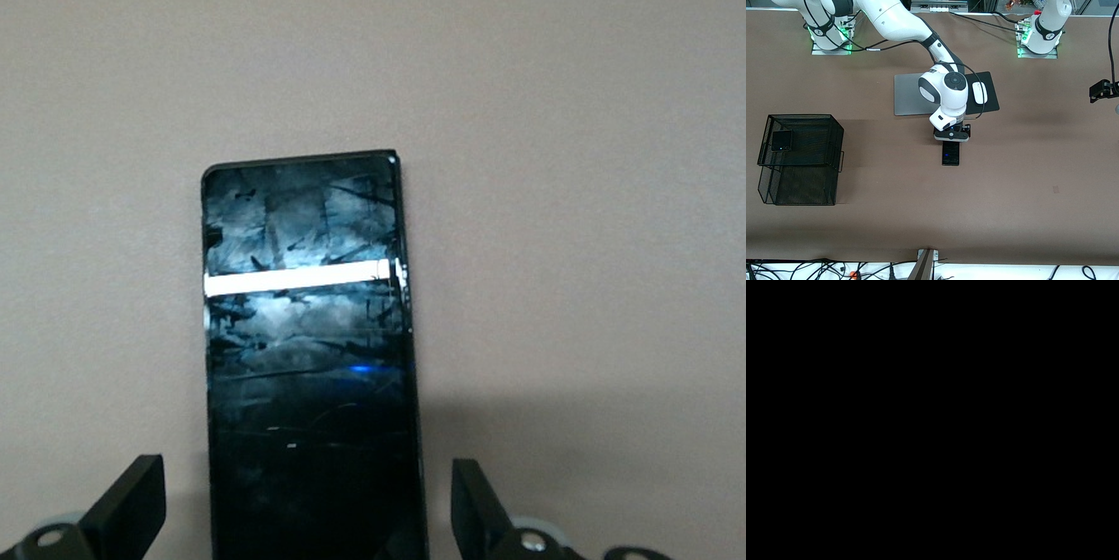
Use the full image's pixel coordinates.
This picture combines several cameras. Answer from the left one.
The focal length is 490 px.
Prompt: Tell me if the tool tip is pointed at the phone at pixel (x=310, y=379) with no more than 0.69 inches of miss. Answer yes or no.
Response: no

